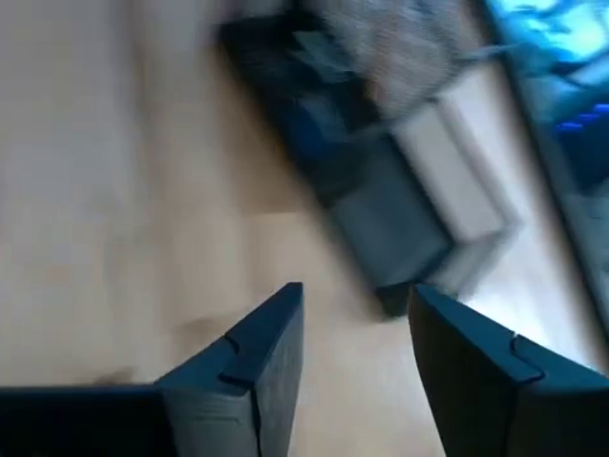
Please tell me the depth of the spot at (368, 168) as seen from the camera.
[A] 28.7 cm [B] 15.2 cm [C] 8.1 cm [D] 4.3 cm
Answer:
[A] 28.7 cm
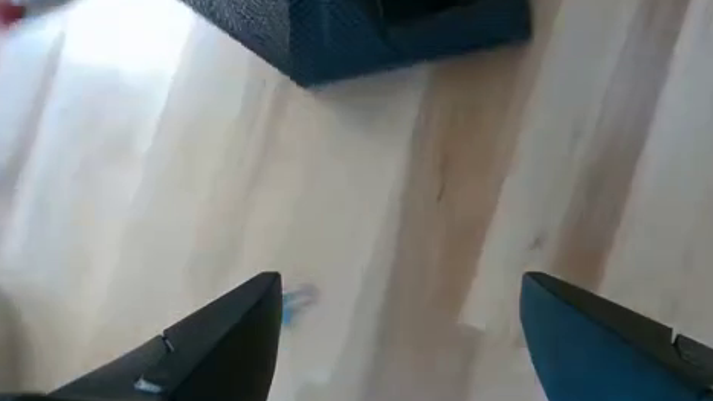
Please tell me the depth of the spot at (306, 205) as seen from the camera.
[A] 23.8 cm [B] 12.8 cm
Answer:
[A] 23.8 cm
